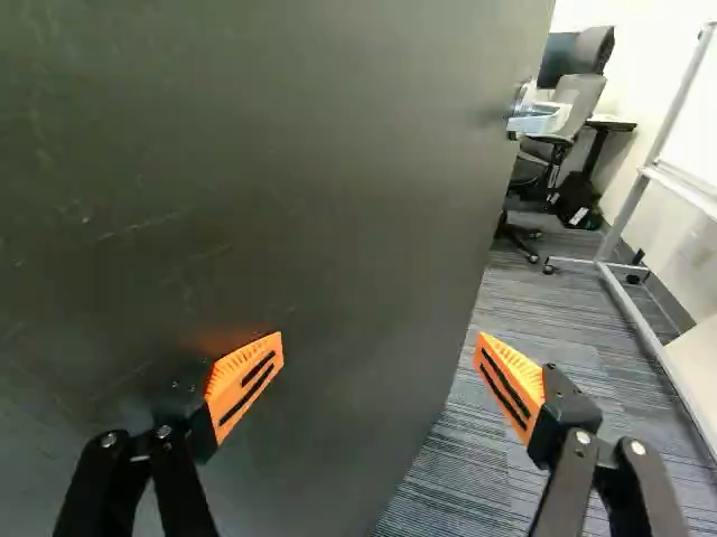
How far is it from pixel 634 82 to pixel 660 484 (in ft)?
10.103

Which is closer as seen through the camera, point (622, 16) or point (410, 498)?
point (410, 498)

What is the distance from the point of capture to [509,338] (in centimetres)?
129.0

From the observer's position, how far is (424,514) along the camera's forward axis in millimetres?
776

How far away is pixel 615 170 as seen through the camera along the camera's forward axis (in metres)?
2.013

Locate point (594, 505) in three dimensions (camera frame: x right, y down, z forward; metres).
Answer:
(0.682, 0.682, 0.769)

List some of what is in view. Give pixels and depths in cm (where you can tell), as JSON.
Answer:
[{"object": "wheeled board stand", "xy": [640, 190]}, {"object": "carpet", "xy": [459, 481], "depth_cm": 83.8}]

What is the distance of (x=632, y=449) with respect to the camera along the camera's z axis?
0.313 ft

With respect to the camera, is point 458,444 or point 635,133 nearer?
point 458,444

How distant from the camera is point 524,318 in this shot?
4.569 ft

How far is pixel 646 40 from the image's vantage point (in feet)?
5.978

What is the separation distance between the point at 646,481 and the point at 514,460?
1038 mm

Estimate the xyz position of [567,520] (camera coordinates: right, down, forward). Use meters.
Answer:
(0.059, 0.071, 0.075)

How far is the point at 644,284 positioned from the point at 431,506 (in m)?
1.762

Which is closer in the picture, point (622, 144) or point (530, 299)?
point (530, 299)

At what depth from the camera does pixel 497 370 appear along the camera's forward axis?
15.0 centimetres

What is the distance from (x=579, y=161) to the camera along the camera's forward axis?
7.866ft

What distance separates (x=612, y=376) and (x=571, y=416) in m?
1.420
